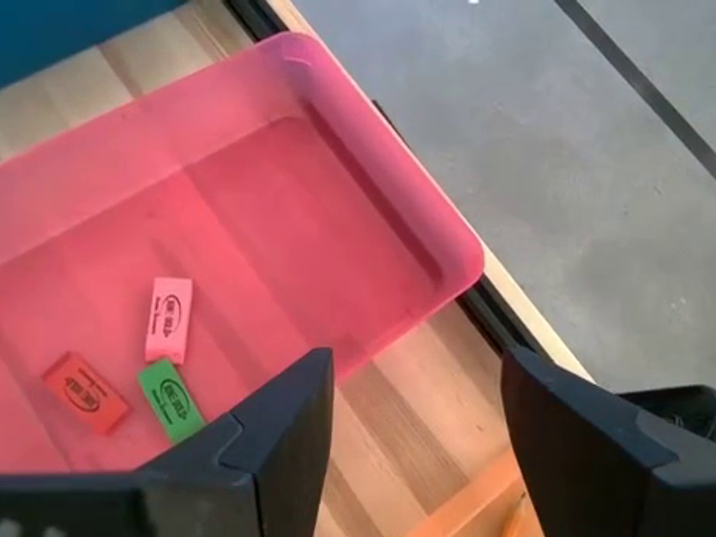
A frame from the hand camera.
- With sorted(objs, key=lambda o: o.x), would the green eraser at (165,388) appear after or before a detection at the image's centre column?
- Before.
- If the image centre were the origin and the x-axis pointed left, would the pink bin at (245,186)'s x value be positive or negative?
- Positive.
